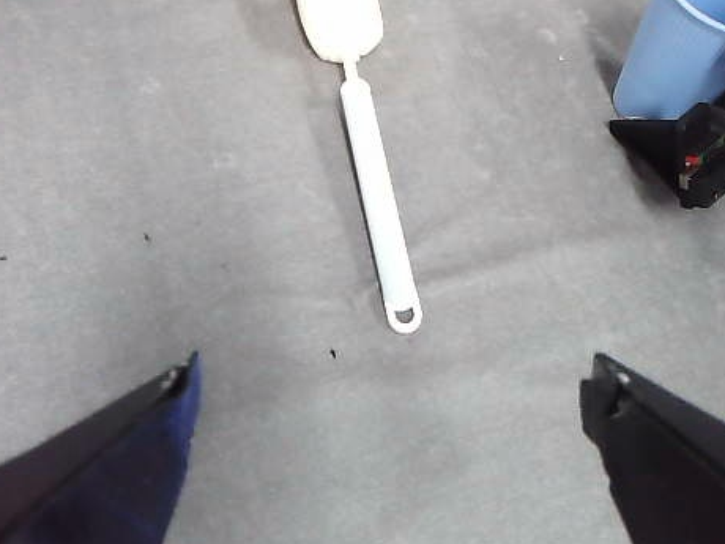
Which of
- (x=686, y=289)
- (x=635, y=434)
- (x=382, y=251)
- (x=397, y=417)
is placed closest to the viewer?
(x=635, y=434)

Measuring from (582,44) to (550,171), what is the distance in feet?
0.410

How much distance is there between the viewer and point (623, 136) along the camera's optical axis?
473 millimetres

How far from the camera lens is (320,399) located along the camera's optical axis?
0.370m

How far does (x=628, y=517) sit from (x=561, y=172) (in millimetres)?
370

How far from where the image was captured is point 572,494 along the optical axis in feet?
1.195

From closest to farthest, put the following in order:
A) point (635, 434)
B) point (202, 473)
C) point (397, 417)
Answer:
1. point (635, 434)
2. point (202, 473)
3. point (397, 417)

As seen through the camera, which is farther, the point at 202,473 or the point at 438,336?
the point at 438,336

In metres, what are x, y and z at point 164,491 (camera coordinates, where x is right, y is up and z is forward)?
(-0.031, -0.035, 0.117)

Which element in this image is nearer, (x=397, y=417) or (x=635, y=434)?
(x=635, y=434)

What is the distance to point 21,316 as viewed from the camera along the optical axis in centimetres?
37.2

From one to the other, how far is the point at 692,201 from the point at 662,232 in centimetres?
3.0

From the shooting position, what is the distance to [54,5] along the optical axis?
1.542 ft

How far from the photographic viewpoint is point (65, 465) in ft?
0.308

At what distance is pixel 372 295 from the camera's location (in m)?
0.401

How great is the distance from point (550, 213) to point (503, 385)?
0.396 ft

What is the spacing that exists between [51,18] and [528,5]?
1.098 feet

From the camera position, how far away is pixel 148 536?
0.113 metres

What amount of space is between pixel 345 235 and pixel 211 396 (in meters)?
0.118

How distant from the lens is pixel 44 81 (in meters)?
0.441

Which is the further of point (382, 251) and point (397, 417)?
point (382, 251)

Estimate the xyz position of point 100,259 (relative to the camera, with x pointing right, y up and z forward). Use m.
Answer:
(-0.140, 0.007, 0.391)

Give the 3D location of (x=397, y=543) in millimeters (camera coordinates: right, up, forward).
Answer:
(17, -127, 344)
